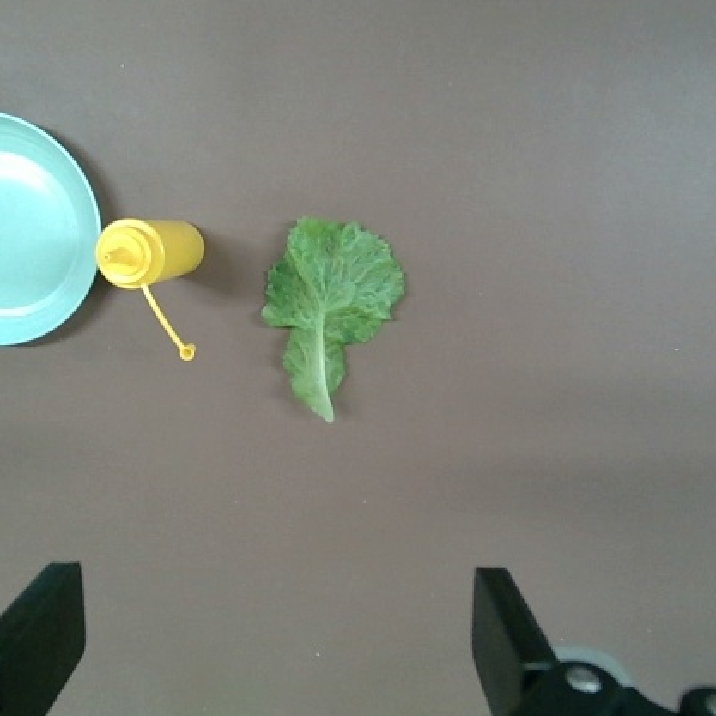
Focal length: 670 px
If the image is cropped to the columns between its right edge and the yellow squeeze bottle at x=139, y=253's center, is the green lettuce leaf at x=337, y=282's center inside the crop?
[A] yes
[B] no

A

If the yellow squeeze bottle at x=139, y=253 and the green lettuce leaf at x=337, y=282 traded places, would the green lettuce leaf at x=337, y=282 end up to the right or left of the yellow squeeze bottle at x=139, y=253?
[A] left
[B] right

A

